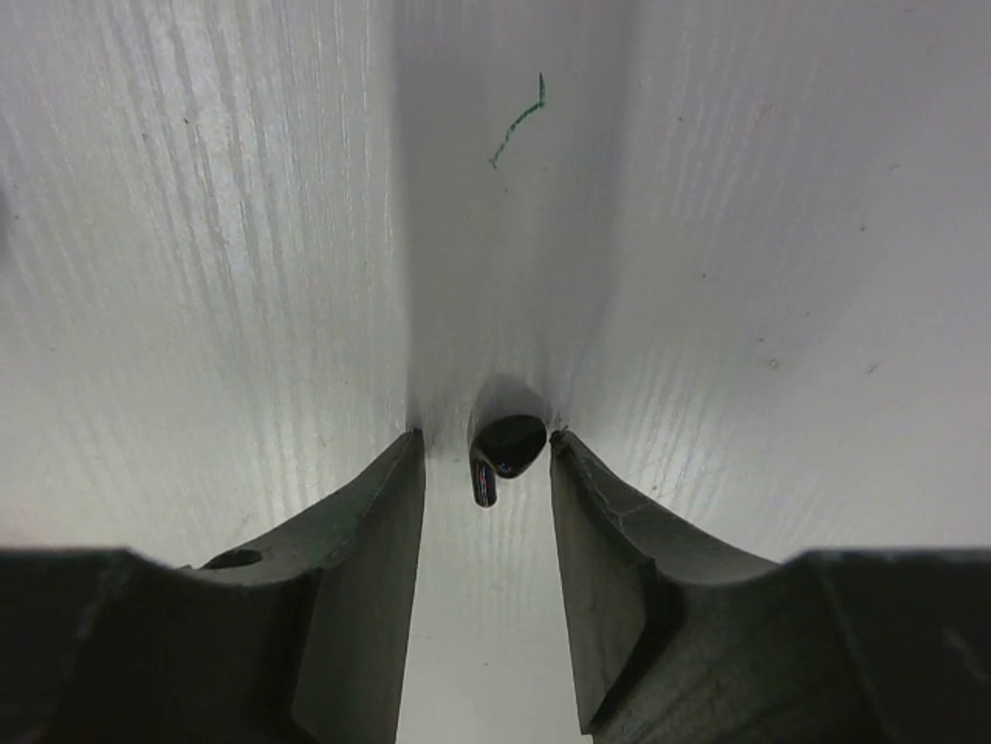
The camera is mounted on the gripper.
Estimate how far the small shiny black earbud located at (511, 442) sits to the left or right of the gripper tips. In m, please. Right by 0.006 meters.
Depth of the small shiny black earbud located at (511, 442) from the viewer? In m, please. 0.144 meters.
